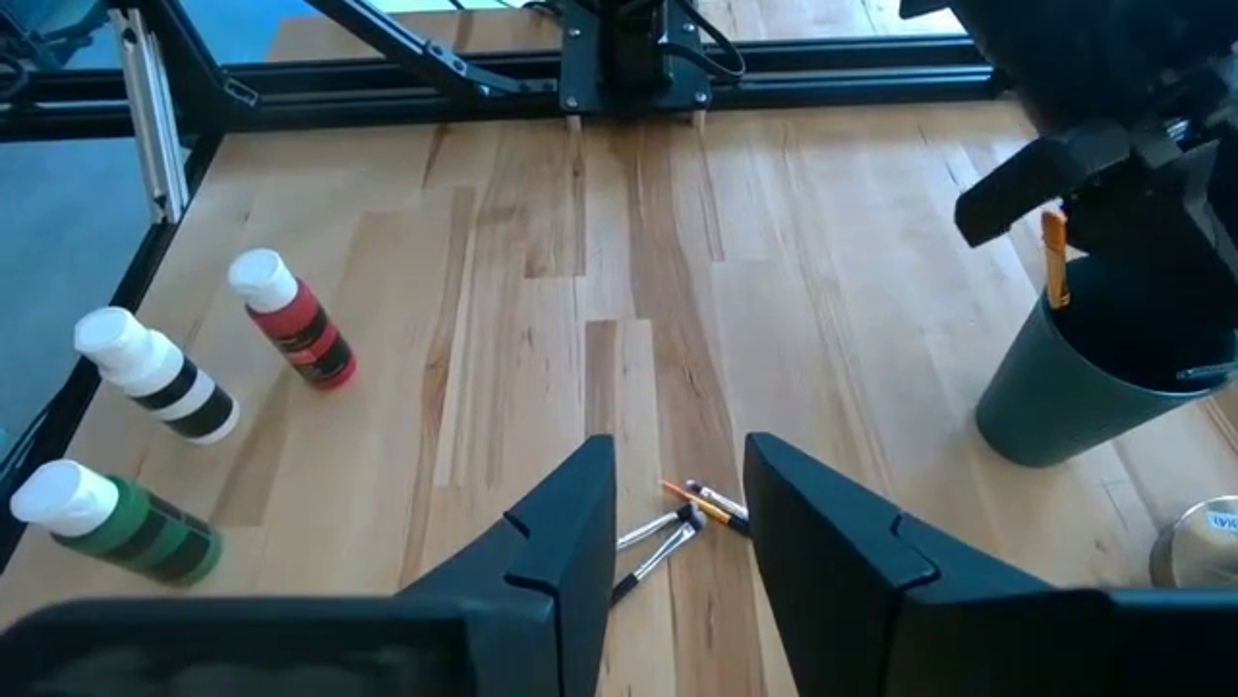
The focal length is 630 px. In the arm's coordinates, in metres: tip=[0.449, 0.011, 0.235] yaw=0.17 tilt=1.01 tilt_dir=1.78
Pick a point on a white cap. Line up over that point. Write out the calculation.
White cap: pixel (66, 496)
Going straight down, the gripper lands at: (683, 688)
Gap right in the image ≈ -0.250 m
Gap up in the image ≈ 0.054 m
Image right, in the arm's axes = (cos(yaw), sin(yaw)) = (cos(0.17), sin(0.17)) = (0.986, 0.169)
Image up, in the arm's axes = (-sin(yaw), cos(yaw)) = (-0.169, 0.986)
Move = gap right * image right + gap up * image up = -0.250 * (0.986, 0.169) + 0.054 * (-0.169, 0.986) = (-0.256, 0.011) m
New position = tip + move = (0.449, 0.011) + (-0.256, 0.011) = (0.193, 0.022) m
Length of the move = sqrt((-0.256)^2 + 0.011^2) = 0.256 m
Lined up to begin with (within 0.02 m)? 0.256 >= 0.02, so no
